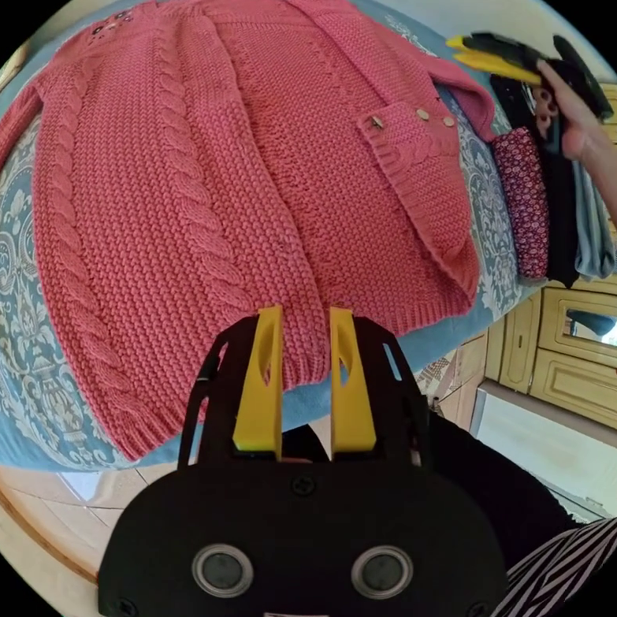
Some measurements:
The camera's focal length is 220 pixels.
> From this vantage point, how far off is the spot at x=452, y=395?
Looks like 134.0cm.
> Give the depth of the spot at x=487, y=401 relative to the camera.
It's about 136.3cm away.
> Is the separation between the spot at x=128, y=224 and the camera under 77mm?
no
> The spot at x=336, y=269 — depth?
The spot at x=336, y=269 sits about 23.0cm away.
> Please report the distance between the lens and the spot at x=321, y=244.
Estimated at 22.1cm.
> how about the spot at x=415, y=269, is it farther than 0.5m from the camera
no
